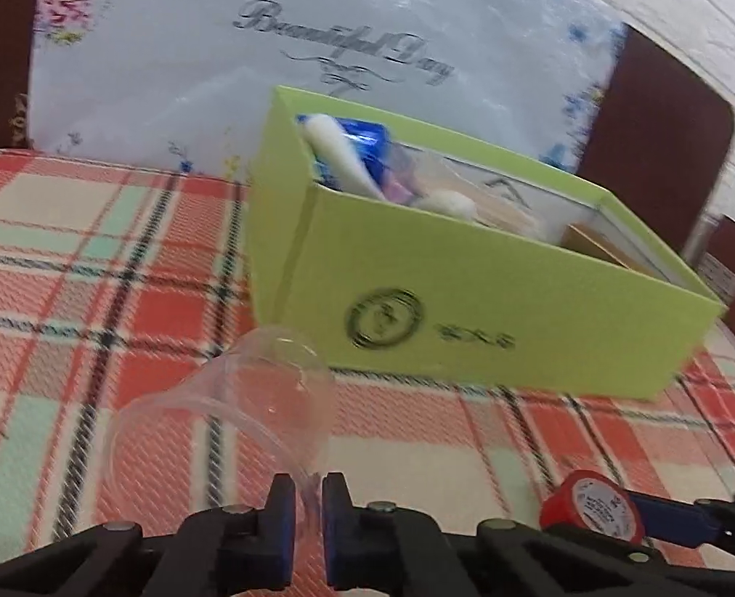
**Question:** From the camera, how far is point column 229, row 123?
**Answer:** 40.0 cm

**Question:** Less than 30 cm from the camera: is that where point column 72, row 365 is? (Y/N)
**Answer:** Y

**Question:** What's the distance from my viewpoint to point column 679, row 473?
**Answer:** 27.7 cm

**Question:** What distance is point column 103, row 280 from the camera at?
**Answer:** 24.6 cm

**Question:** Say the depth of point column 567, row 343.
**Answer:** 27.4 cm

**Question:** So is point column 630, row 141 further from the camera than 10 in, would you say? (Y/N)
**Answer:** Y

